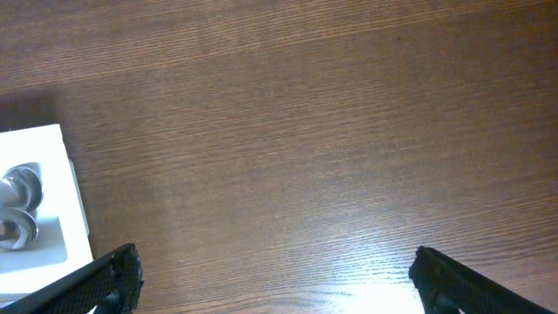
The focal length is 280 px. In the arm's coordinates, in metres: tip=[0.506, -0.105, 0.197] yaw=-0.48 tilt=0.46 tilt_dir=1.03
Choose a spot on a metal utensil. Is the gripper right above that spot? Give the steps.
Metal utensil: pixel (18, 225)
Where the gripper would land: (271, 195)
Offset right in the image ≈ -0.223 m
Offset up in the image ≈ -0.024 m
Image right, in the arm's axes = (cos(yaw), sin(yaw)) = (cos(-0.48), sin(-0.48)) = (0.887, -0.462)
Image up, in the arm's axes = (-sin(yaw), cos(yaw)) = (0.462, 0.887)
Move = offset right × image right + offset up × image up = -0.223 × (0.887, -0.462) + (-0.024) × (0.462, 0.887) = (-0.209, 0.082) m
Target = tip + move = (0.506, -0.105) + (-0.209, 0.082) = (0.297, -0.023) m
Length of the move = √((-0.209)² + 0.082²) = 0.225 m
Lined up (within 0.02 m)? 0.225 ≥ 0.02, so no
